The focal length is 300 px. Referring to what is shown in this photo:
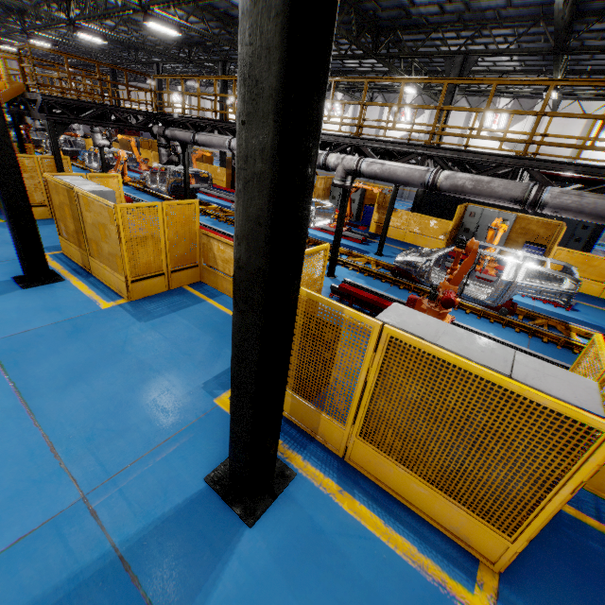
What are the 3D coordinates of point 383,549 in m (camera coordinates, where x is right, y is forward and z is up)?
(0.90, 3.37, -2.75)

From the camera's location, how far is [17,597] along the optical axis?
268 cm

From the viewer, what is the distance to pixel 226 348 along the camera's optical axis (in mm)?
6137

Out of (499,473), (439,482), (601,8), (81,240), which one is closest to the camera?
(499,473)

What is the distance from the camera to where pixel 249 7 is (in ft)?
5.58

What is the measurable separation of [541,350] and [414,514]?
629 cm

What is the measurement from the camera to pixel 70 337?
19.1 feet

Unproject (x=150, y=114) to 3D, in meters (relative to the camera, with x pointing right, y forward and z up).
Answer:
(-6.54, 13.05, 8.09)

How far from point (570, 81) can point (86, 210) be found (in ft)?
34.2

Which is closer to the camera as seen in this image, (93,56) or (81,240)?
(81,240)

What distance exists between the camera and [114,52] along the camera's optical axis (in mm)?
28891

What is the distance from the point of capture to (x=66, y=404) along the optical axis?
4496 millimetres

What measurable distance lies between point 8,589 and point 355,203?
1861 cm

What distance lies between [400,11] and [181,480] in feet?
58.5

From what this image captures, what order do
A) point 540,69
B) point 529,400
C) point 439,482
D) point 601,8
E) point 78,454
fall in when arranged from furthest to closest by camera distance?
point 540,69 → point 601,8 → point 78,454 → point 439,482 → point 529,400

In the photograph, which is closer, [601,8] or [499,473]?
[499,473]

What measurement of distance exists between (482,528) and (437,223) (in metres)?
13.7

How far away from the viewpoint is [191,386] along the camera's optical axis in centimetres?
512

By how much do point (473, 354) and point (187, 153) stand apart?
44.9ft

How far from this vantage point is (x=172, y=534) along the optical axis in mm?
3238

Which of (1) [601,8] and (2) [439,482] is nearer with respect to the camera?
(2) [439,482]

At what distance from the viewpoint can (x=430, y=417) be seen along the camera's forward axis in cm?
344

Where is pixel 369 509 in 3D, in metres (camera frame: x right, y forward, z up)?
(0.82, 3.72, -2.55)
